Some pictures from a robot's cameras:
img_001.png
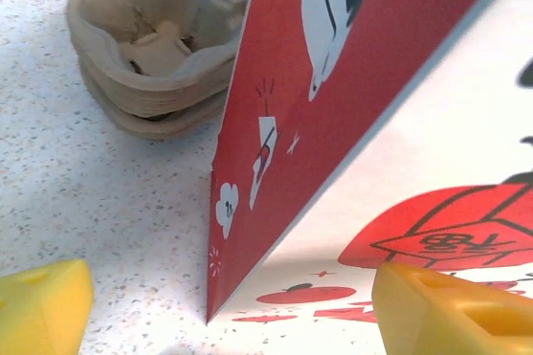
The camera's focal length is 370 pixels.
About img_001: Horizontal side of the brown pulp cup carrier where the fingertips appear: right
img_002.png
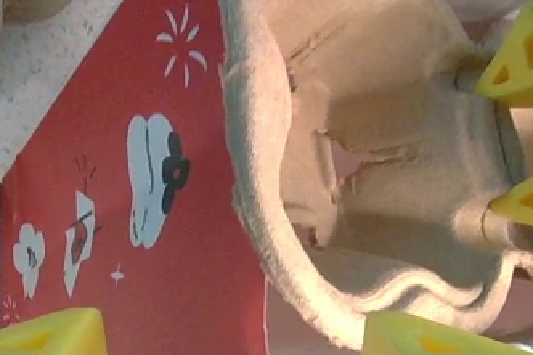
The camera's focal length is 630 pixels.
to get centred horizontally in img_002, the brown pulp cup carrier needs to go left.
